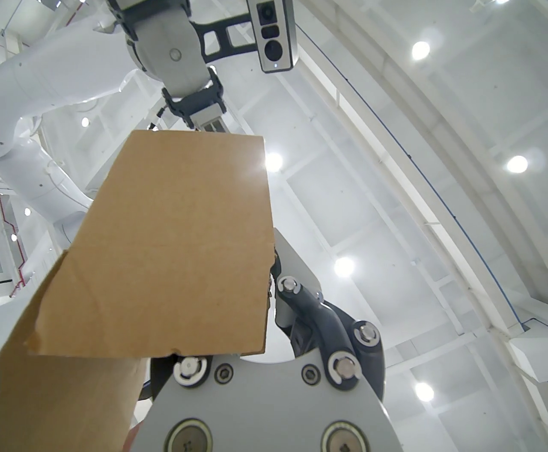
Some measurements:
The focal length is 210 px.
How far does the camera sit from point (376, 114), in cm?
About 408.7 cm.

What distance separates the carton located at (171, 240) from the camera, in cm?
About 7.9 cm.

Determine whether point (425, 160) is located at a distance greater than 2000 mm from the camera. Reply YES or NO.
YES.

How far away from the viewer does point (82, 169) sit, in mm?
About 5712 mm.

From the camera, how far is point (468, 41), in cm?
About 354.1 cm.

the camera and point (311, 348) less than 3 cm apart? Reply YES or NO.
NO.

